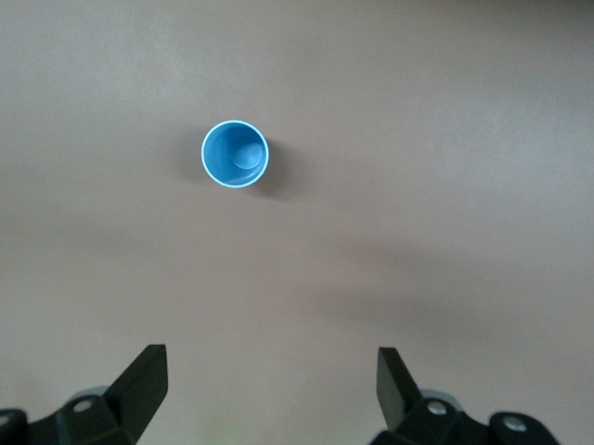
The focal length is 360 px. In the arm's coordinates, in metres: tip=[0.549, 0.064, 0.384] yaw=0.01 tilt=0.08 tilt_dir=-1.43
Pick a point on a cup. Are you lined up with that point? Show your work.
Cup: pixel (236, 155)
Going straight down, the gripper lands at: (287, 214)
Gap right in the picture ≈ -0.072 m
Gap up in the picture ≈ 0.090 m
Picture right, in the arm's axes = (cos(yaw), sin(yaw)) = (cos(0.01), sin(0.01)) = (1.000, 0.010)
Picture up, in the arm's axes = (-sin(yaw), cos(yaw)) = (-0.010, 1.000)
Move = gap right × picture right + gap up × picture up = -0.072 × (1.000, 0.010) + 0.090 × (-0.010, 1.000) = (-0.073, 0.089) m
Target = tip + move = (0.549, 0.064) + (-0.073, 0.089) = (0.476, 0.153) m
Length of the move = √((-0.073)² + 0.089²) = 0.115 m
Lined up (within 0.02 m)? 0.115 ≥ 0.02, so no
